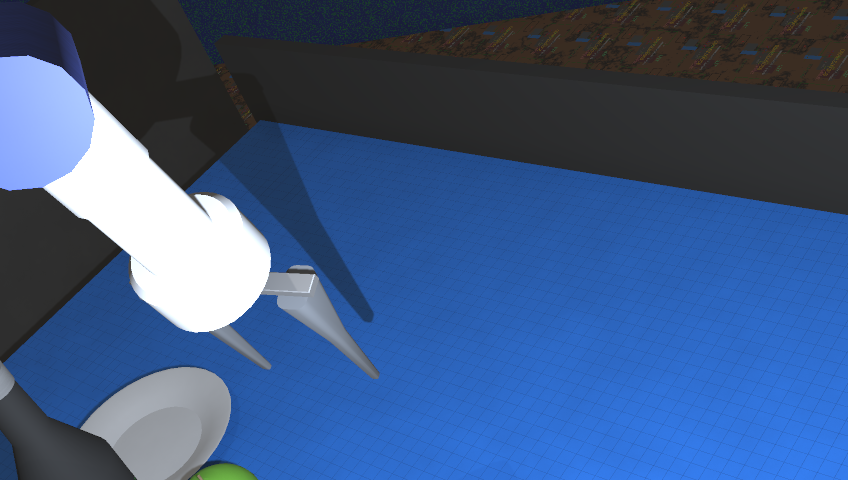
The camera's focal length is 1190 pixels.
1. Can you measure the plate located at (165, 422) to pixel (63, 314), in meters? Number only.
0.30
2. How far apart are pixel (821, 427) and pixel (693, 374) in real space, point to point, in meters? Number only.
0.12
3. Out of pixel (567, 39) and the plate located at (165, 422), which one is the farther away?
pixel (567, 39)
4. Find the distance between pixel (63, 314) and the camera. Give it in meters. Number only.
1.43
